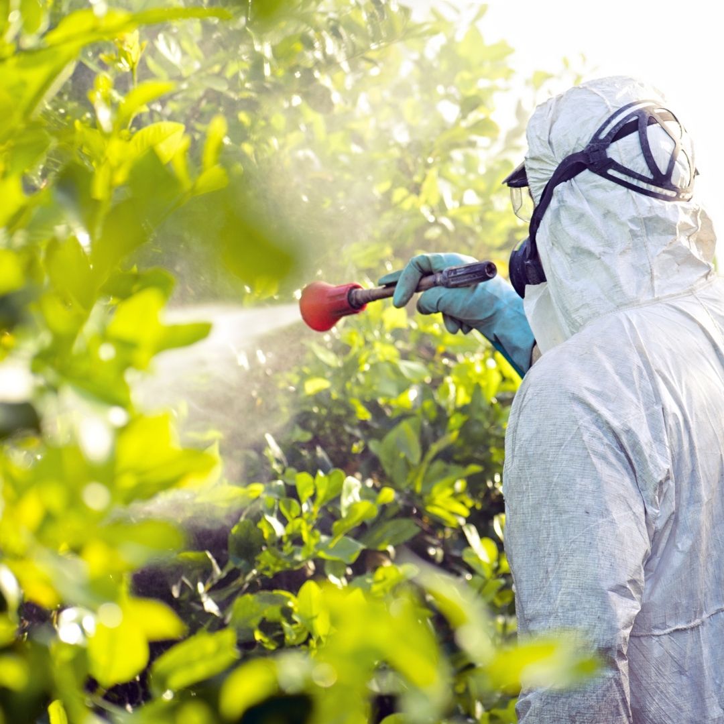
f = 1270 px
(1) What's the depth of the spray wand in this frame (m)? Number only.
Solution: 1.99
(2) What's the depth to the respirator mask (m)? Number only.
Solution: 1.67
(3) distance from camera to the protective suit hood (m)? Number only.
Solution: 1.68
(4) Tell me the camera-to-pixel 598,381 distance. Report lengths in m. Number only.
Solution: 1.52
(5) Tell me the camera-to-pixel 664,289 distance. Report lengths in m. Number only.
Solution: 1.67
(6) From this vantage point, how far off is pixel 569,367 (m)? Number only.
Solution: 1.53
